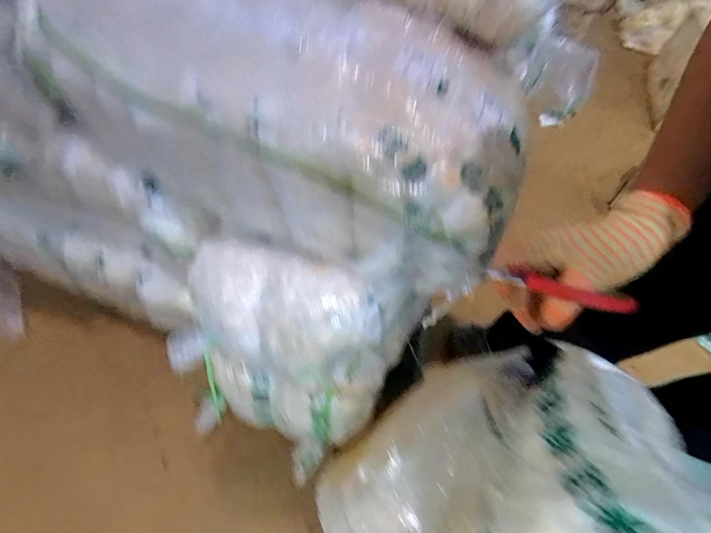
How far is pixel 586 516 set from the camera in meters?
0.221

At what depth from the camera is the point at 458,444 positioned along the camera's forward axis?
0.416 meters

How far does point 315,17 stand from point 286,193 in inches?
8.51

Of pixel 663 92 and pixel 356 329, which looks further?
pixel 663 92

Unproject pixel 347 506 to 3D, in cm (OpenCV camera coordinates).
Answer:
(-1.1, 33.6, 49.1)

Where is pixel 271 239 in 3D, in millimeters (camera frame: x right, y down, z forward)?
(-103, -34, 431)

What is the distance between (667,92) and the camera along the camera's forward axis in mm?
1602

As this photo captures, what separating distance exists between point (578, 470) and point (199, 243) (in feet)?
1.615

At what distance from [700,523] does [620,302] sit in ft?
0.479

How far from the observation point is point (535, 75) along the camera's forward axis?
0.511 m

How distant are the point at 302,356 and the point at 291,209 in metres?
0.169

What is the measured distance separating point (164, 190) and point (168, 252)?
0.089m

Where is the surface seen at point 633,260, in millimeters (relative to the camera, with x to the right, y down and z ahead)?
(217, -5, 274)

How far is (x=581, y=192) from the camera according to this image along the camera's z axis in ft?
5.752

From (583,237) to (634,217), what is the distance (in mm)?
38

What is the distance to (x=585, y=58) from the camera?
1.621 feet

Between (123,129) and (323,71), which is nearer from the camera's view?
(323,71)

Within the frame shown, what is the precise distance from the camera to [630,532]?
7.96 inches

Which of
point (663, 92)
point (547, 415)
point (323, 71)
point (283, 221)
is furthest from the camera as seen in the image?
point (663, 92)

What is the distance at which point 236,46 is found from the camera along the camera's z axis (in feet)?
2.907

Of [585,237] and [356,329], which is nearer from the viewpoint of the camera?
[585,237]

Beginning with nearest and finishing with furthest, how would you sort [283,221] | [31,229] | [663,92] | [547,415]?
1. [547,415]
2. [283,221]
3. [31,229]
4. [663,92]

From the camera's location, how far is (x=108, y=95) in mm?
440
